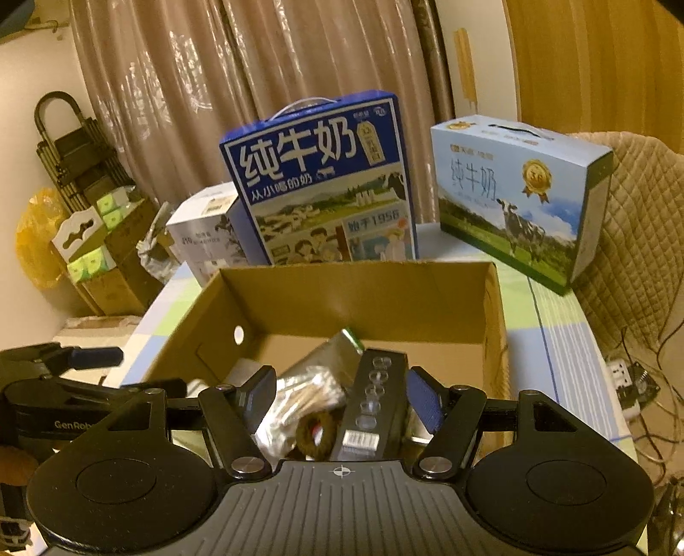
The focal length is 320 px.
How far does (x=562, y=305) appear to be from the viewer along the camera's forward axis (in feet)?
1.233

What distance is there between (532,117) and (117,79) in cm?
190.8

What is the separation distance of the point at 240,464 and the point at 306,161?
36.8 centimetres

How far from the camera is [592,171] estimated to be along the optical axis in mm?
268

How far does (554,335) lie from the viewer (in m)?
0.347

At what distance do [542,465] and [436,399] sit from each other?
4.5 centimetres

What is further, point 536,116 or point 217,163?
point 217,163

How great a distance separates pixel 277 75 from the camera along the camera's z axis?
1.136m

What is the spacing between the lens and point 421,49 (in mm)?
920

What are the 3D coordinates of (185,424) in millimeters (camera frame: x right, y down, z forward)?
(-46, 37, 80)

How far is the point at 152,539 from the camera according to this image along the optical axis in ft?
0.106

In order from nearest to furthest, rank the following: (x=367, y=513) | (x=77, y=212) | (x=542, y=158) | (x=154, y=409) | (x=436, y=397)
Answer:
(x=367, y=513)
(x=154, y=409)
(x=436, y=397)
(x=542, y=158)
(x=77, y=212)

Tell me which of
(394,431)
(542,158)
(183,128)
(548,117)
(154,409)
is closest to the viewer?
(154,409)

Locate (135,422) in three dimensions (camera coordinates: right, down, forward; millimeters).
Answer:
(-55, 34, 68)

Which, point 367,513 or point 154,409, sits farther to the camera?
point 154,409

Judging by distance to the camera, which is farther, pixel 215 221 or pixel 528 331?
pixel 215 221

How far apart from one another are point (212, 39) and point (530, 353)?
158.9 cm

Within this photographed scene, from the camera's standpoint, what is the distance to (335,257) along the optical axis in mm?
461

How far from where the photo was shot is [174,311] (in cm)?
57.5

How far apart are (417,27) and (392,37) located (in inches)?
4.25

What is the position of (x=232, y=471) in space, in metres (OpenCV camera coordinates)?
(-0.022, 0.035, 0.054)

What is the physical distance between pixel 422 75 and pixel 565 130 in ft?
2.629

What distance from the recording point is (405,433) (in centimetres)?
27.0
